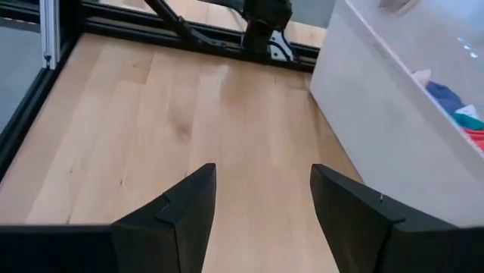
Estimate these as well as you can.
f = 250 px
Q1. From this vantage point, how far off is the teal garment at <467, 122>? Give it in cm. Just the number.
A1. 36.6

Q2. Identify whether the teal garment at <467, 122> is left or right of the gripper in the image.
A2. right

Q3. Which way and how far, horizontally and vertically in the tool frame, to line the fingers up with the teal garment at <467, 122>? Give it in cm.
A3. right: 33.2, down: 5.3

